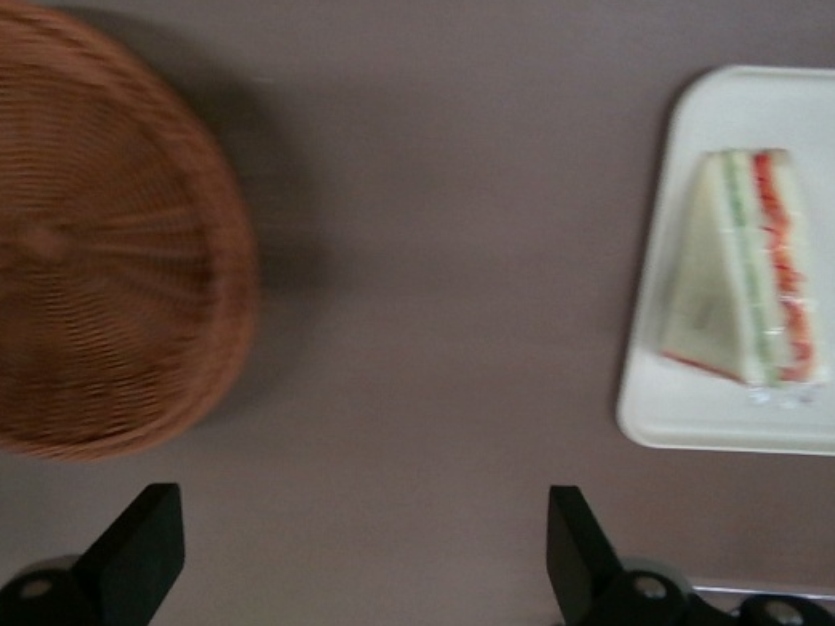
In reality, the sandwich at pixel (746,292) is 8.5 cm wide.
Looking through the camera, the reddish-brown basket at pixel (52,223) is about 40.1 cm away.
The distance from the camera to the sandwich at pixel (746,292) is 33.2 cm.
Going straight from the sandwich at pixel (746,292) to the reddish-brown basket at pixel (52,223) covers 42.2 cm.
